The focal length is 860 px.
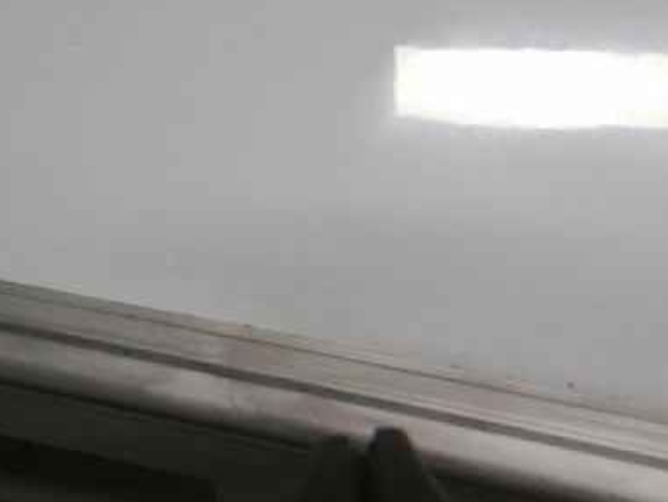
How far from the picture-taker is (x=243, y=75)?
0.195 m

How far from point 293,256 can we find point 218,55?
50 mm

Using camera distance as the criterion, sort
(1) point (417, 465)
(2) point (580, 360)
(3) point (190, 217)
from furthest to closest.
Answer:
(3) point (190, 217), (2) point (580, 360), (1) point (417, 465)

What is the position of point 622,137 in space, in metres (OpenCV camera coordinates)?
(0.059, -0.023, 0.177)

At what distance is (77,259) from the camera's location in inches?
7.53

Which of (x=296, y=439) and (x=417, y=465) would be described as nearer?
(x=417, y=465)

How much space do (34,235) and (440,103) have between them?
9.3cm

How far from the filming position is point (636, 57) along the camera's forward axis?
0.592 feet

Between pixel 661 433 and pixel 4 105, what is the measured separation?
0.519 feet

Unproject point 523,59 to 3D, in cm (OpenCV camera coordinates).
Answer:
(4.1, -4.1, 18.5)

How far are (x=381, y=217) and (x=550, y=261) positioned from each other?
36 mm

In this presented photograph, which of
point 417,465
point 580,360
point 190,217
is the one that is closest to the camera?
point 417,465

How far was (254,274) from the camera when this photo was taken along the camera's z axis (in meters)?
0.184

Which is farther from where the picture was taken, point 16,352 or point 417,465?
point 16,352

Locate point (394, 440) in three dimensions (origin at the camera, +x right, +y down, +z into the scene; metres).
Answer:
(0.008, 0.024, 0.109)

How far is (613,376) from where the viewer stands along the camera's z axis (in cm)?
16.6

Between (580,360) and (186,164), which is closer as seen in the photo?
(580,360)

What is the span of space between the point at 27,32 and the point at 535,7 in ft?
0.382

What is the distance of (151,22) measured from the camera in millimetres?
202

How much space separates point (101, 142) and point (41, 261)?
0.096 ft

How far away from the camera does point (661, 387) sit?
6.45 inches

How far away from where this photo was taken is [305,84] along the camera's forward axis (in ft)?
0.630

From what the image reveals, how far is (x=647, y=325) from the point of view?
16.7 centimetres
